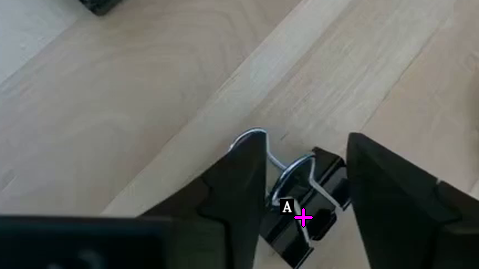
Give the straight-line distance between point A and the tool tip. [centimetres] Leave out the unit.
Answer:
2.3
